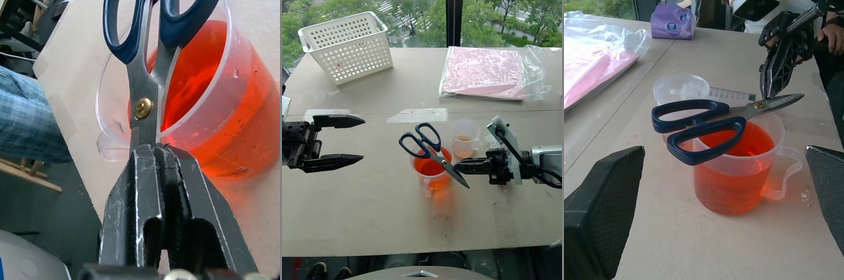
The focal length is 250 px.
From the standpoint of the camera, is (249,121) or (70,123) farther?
(70,123)

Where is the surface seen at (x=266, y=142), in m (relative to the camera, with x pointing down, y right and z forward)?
(0.002, 0.076, 0.157)

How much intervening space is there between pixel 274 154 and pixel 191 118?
88mm

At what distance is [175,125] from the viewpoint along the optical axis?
11.1 cm

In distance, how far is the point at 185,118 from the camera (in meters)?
0.110

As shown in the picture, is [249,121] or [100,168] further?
[100,168]

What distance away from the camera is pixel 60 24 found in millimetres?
534

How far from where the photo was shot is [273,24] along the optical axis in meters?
0.203

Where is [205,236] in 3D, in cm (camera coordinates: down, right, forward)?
(2.3, 1.6, 6.1)

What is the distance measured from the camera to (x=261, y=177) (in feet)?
0.562

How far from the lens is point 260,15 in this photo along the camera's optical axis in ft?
0.703

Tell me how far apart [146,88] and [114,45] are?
29 mm

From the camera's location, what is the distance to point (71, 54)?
1.460 ft

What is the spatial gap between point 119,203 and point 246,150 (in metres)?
0.113

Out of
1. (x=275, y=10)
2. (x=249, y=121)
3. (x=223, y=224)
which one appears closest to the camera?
(x=223, y=224)

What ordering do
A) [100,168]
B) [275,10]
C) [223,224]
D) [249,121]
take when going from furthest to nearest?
[100,168]
[275,10]
[249,121]
[223,224]

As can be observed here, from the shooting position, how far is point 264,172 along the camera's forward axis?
0.562ft

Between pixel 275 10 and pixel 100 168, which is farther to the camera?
pixel 100 168

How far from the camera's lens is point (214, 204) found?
0.065m

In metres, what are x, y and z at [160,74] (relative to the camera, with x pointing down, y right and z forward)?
(-0.026, 0.008, 0.100)

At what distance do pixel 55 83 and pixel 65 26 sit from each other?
12.4 cm

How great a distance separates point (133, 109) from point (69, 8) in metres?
0.502

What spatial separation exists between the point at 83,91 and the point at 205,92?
295mm
